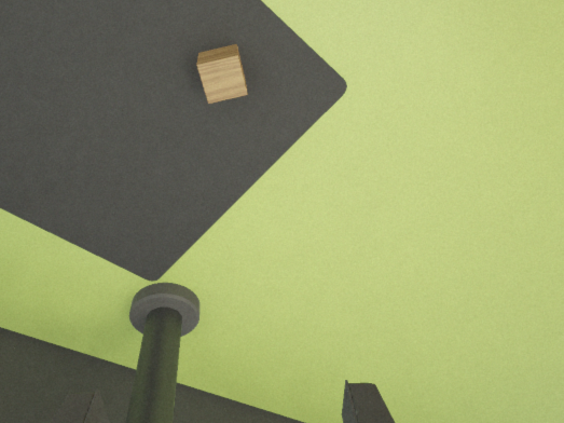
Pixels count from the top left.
how far left-right is the block relative to the hand
=> About 1.7 cm to the left.
am i left of the surface at (x=25, y=59)
=> No
To have my jaws aim straight at the block, which way in my camera view: up or down?
=> I'd say up.
Based on the wrist camera, what up or down move of the end effector aligns it with the surface at (x=25, y=59)?
=> Roughly 2.7 cm up.
What's the forward offset of the block from the fingertips along the tool axis?
=> 28.4 cm more.
How far is the surface at (x=25, y=59) from where the picture was taken?
=> Approximately 36.1 cm.
